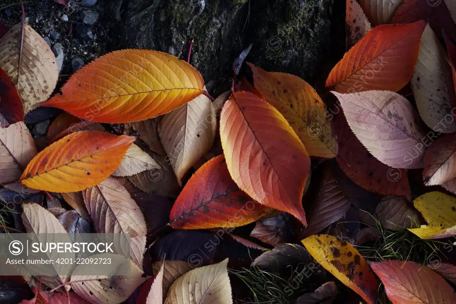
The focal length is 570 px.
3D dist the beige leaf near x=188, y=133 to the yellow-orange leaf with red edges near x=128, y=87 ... 4.6 centimeters
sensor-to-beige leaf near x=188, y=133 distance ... 35.2 centimeters
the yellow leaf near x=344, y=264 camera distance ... 35.0 centimeters
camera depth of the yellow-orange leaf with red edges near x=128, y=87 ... 33.9 centimeters
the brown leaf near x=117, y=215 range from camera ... 36.0 centimeters
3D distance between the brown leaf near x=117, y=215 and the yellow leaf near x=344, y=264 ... 14.4 centimeters
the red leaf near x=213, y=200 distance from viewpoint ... 35.3 centimeters
